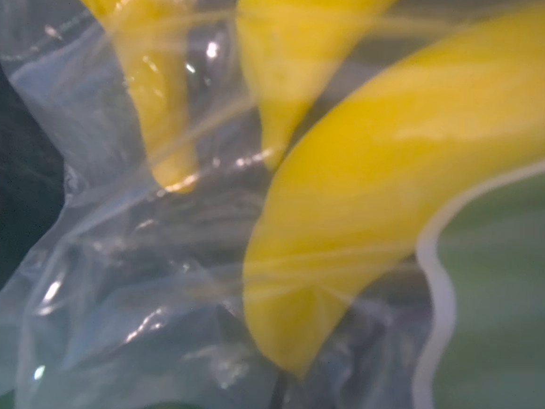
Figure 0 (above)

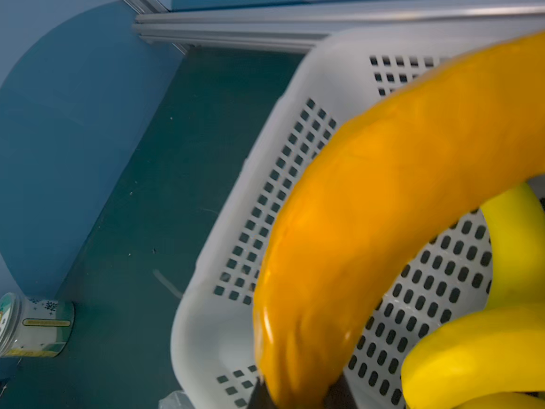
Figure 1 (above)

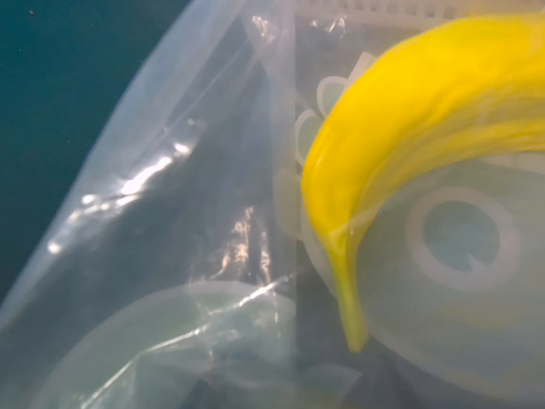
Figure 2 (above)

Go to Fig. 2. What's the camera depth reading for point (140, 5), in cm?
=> about 29.3 cm
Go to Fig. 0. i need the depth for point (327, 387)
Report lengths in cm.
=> about 10.3 cm
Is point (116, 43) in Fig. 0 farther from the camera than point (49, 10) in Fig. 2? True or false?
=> false
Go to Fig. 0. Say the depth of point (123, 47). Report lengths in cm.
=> about 8.7 cm
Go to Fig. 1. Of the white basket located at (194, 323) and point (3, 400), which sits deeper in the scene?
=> point (3, 400)
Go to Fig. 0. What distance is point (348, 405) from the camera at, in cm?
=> about 10.0 cm
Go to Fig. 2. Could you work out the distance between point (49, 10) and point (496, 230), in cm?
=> about 41.0 cm
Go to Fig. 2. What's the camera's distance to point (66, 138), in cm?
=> about 21.1 cm
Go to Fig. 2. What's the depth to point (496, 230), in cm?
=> about 11.9 cm
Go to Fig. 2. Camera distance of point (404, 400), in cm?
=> about 10.3 cm
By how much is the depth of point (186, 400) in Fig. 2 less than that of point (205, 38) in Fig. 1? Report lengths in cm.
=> 33.3 cm
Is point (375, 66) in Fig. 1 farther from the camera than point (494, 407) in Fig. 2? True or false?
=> true
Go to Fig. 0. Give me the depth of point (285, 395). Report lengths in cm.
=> about 7.7 cm
